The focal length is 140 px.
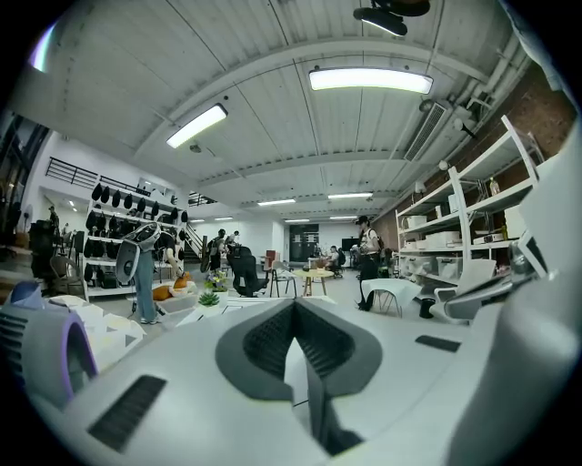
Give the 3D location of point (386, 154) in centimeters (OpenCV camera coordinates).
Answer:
(185.6, -152.6, 216.4)

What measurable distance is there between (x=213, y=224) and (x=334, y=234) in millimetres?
4535

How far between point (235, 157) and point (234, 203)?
224.4cm

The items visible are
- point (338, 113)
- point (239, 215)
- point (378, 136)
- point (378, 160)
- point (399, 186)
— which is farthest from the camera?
point (239, 215)

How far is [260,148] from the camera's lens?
237.5cm

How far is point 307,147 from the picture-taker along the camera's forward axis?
2.352 m

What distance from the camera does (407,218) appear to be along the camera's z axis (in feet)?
7.821

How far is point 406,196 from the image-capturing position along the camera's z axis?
11.248ft

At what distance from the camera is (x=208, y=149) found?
212.2 centimetres

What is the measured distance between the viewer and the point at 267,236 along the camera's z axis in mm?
4663

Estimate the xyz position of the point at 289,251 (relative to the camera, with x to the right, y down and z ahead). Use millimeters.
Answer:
(-86, 704, 4907)

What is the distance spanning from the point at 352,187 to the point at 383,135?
2072 millimetres

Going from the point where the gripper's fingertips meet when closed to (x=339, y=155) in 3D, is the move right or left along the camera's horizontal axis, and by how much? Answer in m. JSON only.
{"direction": "right", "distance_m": 0.927}

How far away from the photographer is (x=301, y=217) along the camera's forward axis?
195.91 inches

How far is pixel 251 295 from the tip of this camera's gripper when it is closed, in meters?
2.218

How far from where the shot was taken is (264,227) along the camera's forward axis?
4.692 metres

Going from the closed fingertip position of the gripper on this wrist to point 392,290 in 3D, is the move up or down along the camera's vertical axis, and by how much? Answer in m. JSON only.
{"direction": "down", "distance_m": 0.512}

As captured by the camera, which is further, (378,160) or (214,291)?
(378,160)

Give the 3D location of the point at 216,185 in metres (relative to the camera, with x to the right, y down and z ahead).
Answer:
(-2.215, -1.386, 3.647)

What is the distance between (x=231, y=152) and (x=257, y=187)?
154.9cm

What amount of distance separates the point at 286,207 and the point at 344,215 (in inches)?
83.05

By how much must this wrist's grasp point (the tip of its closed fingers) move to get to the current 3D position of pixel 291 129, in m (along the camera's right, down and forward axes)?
(-0.017, -1.715, 1.816)

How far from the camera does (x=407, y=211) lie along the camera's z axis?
2.452m

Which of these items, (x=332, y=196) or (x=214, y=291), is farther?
(x=332, y=196)

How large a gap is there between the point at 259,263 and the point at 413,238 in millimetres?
4800

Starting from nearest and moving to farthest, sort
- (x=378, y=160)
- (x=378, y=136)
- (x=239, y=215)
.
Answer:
1. (x=378, y=136)
2. (x=378, y=160)
3. (x=239, y=215)
